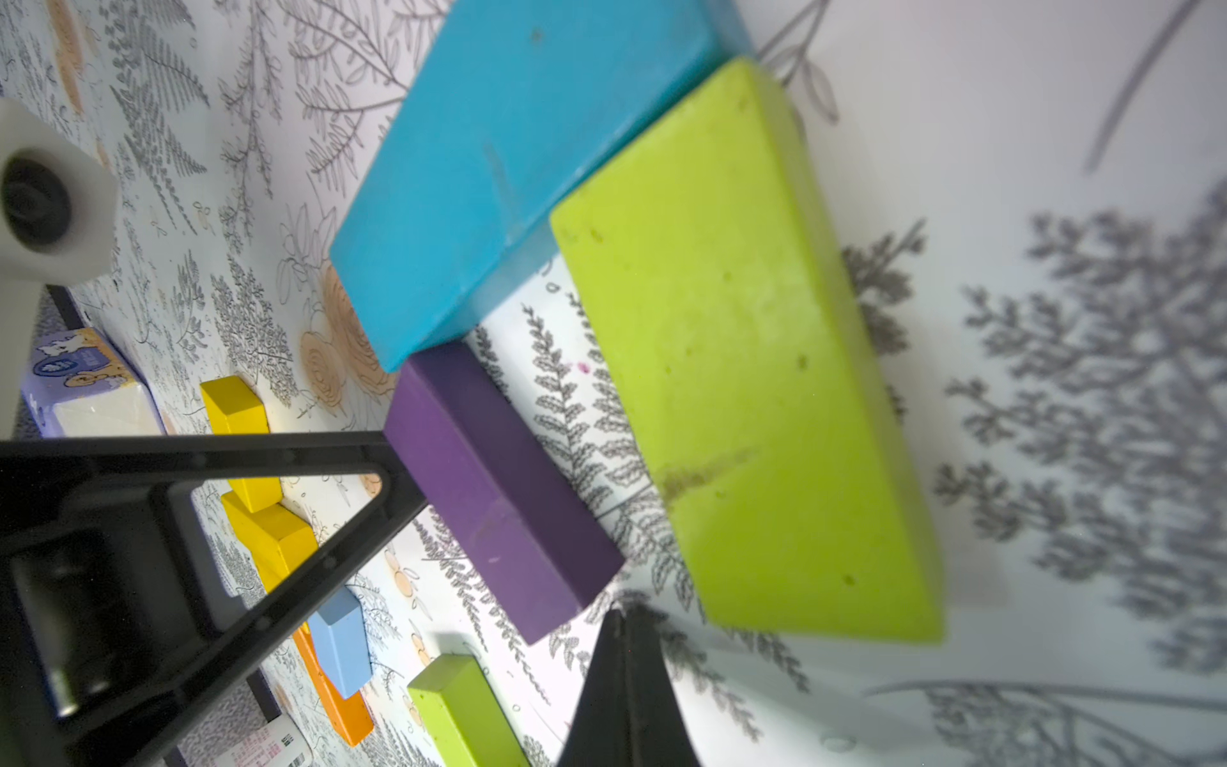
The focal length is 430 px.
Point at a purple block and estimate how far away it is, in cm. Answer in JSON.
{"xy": [530, 536], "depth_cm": 8.4}
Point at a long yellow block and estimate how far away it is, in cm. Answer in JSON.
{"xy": [232, 403], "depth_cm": 20.0}
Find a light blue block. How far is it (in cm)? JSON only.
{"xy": [543, 81], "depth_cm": 5.3}
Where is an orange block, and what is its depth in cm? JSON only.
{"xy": [347, 712], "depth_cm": 26.2}
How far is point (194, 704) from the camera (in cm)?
8.6
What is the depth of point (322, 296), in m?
0.14
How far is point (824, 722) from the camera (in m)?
0.08
